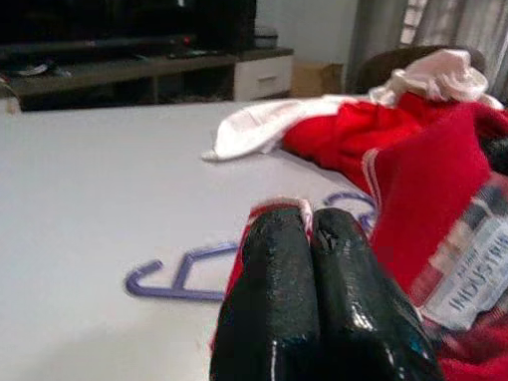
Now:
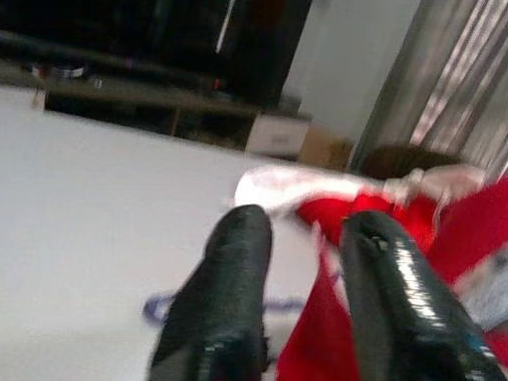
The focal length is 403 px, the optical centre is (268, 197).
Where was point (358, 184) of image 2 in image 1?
[337, 99]
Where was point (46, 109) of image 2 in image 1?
[22, 112]
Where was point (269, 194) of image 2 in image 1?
[250, 134]
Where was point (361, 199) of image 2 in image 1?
[342, 113]
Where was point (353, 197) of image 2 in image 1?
[334, 112]
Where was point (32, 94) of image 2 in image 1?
[4, 102]
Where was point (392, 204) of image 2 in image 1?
[377, 109]
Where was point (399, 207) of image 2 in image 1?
[384, 111]
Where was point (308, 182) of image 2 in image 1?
[286, 110]
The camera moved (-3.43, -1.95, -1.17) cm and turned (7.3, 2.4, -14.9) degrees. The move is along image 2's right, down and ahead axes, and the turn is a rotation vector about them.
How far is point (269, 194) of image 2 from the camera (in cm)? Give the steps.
Same point in image 1: (250, 134)
Lens distortion: small
With the camera's turn undone = (250, 134) rotated by (-7.3, -2.4, 14.9) degrees = (244, 181)
Disparity in x = 244 - 269 = -25 px
Pixels from centre = 244 - 268 = -24 px
Depth = (focal length * move right - pixels from centre * move ahead) / disparity = (403 * (-3.43) - (-24) * (-1.17)) / (-25) = (-1382.29 - 28.08) / (-25) = -1410.37 / (-25) = 56.4 cm
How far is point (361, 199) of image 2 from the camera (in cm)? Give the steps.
Same point in image 1: (342, 113)
Lens distortion: small
With the camera's turn undone = (342, 113) rotated by (-7.3, -2.4, 14.9) degrees = (336, 184)
Disparity in x = 336 - 361 = -25 px
Pixels from centre = 336 - 268 = 68 px
Depth = (focal length * move right - pixels from centre * move ahead) / disparity = (403 * (-3.43) - 68 * (-1.17)) / (-25) = (-1382.29 - (-79.56)) / (-25) = -1302.73 / (-25) = 52.1 cm
